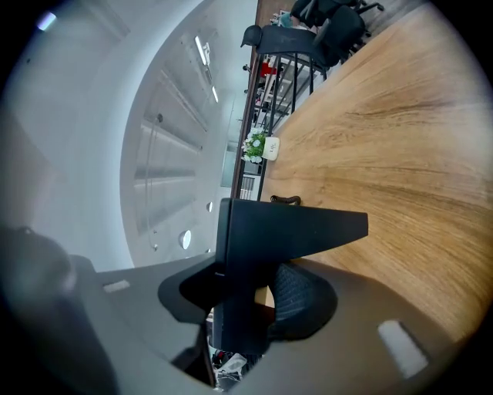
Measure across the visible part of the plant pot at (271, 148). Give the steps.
Physical span ≈ 12.1 cm
Edges: (269, 160), (273, 137)
Span in pixels = √((273 - 269)² + (160 - 137)²) = 23 px
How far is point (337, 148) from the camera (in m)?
0.191
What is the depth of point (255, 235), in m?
0.074
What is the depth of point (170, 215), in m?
3.547
